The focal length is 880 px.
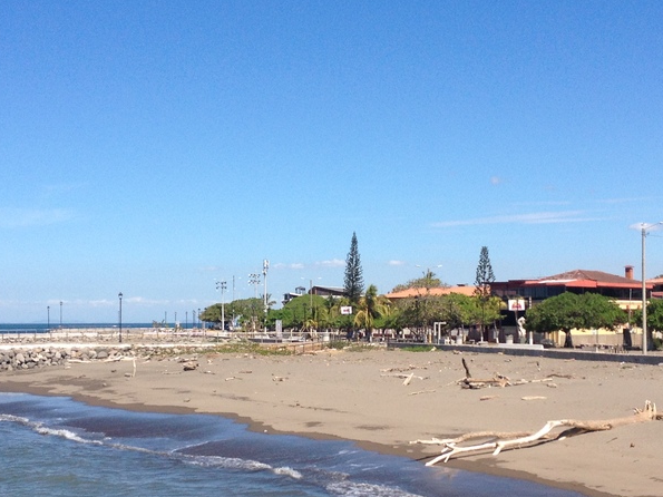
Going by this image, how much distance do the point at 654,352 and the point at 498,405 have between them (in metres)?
26.0

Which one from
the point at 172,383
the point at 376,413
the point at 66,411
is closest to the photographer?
the point at 376,413

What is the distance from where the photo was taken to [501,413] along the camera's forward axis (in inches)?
931

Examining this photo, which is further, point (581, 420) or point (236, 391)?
point (236, 391)

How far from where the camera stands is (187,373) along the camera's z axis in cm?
4662

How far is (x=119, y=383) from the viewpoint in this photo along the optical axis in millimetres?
42913

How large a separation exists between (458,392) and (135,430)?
1069cm

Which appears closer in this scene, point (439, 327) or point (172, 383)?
point (172, 383)

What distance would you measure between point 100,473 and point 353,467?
18.6 feet

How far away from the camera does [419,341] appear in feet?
243

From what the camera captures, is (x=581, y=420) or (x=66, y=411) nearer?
(x=581, y=420)

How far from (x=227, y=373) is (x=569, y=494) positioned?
102 feet

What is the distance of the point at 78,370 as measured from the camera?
55.6 metres

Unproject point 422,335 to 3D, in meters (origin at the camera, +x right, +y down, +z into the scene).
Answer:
(8.02, 7.79, 76.45)

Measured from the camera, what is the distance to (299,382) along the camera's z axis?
122ft

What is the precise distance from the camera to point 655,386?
95.4 ft

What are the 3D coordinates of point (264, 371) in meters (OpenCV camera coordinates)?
(-3.44, 6.42, 44.87)

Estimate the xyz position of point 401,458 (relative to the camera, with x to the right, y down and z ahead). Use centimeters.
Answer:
(157, 471, 1927)

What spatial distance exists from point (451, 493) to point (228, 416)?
14.2 meters

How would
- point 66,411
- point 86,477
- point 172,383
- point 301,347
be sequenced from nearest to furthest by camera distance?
point 86,477 < point 66,411 < point 172,383 < point 301,347

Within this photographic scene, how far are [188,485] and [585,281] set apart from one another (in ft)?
215

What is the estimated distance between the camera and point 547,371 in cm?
3733

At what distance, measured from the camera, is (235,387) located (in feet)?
122
